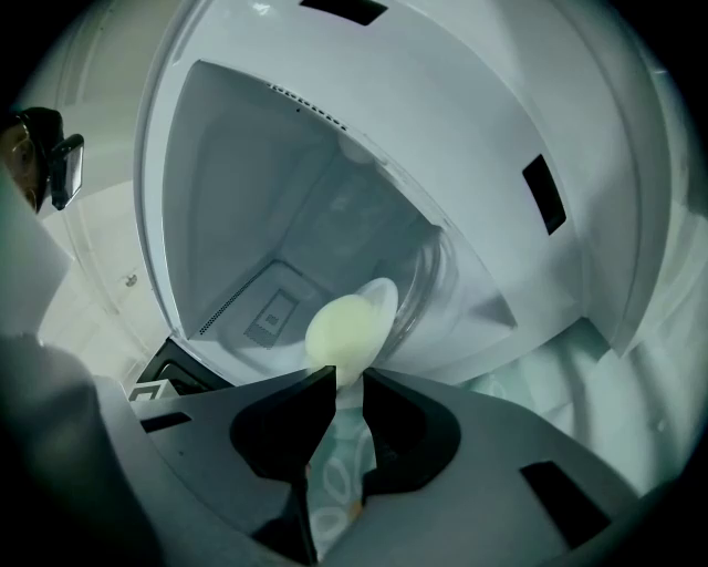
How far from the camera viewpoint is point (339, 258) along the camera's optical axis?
0.360 metres

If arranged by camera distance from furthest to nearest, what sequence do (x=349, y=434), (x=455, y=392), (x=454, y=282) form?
(x=349, y=434)
(x=454, y=282)
(x=455, y=392)

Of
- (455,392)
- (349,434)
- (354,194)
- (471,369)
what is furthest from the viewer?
(354,194)

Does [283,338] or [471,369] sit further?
[283,338]

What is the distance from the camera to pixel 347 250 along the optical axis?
0.347 meters

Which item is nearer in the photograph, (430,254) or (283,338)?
(430,254)

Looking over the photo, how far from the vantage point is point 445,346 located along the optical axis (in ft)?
0.310

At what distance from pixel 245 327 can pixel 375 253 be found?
27.8cm

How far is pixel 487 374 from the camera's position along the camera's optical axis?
0.087 m

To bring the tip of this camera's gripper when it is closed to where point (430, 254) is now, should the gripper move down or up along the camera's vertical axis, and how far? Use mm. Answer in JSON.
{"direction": "up", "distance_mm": 84}

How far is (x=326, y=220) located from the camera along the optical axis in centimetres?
32.0

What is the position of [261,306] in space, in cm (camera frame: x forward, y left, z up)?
(30.5, 17.2, -4.5)

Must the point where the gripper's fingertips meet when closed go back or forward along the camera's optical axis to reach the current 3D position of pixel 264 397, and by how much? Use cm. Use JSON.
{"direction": "back", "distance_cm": 4.8}

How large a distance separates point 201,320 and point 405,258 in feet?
1.012

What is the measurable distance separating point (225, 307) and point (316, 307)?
189 mm

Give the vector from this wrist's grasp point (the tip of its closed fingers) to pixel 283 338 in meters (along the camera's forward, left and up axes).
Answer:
(0.191, 0.117, -0.052)

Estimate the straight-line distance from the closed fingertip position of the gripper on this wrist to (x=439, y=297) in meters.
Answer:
0.090

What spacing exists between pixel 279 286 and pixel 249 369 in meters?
0.187

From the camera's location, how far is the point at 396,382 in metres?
0.078

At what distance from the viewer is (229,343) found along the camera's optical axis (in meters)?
0.222

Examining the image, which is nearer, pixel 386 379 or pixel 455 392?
pixel 455 392

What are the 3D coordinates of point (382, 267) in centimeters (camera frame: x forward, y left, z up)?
(25.8, -5.2, 2.5)

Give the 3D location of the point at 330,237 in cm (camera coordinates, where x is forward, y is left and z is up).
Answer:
(33.8, 3.9, 9.5)

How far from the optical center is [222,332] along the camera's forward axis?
0.223 m

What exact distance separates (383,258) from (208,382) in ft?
1.075

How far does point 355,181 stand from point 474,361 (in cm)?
30.1

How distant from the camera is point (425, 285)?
0.141 m
